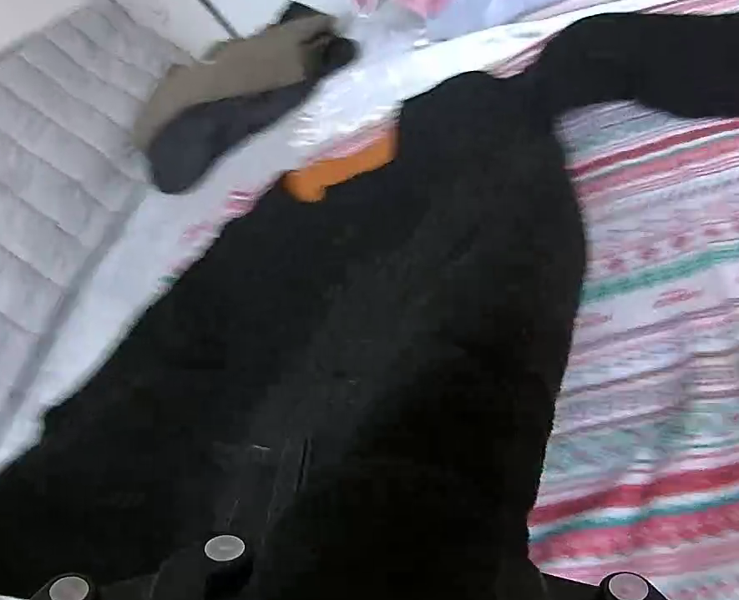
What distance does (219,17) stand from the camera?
2.252 m

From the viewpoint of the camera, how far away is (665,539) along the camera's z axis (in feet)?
0.761

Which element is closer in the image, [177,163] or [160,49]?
[177,163]

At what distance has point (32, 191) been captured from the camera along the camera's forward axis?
1.052m

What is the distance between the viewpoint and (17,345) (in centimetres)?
91.5

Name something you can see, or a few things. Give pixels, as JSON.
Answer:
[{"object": "black coat", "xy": [389, 332]}]

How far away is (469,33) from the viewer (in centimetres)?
72.9

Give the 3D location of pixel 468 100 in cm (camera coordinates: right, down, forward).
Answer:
(11.9, -23.6, 57.3)

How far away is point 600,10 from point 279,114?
2.266ft

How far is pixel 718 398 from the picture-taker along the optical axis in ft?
0.854

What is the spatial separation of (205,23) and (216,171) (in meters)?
1.640

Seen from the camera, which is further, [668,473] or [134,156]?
[134,156]

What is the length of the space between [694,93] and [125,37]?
1.764 m

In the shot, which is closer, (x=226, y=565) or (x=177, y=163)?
(x=226, y=565)

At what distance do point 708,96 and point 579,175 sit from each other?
0.522 ft

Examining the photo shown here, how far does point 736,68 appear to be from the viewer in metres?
0.360

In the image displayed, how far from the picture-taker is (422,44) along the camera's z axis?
83.4 centimetres

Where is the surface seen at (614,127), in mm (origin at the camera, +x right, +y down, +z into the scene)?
(242, -169, 446)
